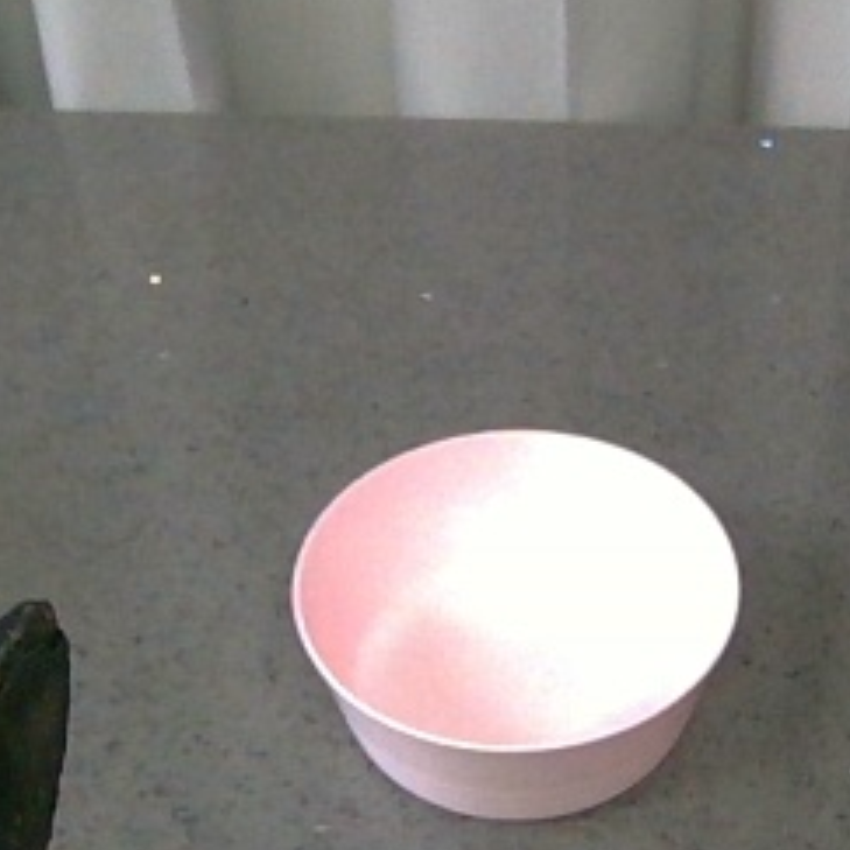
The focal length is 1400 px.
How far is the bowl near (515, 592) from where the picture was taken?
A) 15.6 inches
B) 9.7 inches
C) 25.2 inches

A

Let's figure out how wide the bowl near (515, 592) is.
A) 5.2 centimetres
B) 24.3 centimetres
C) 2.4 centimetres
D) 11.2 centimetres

D

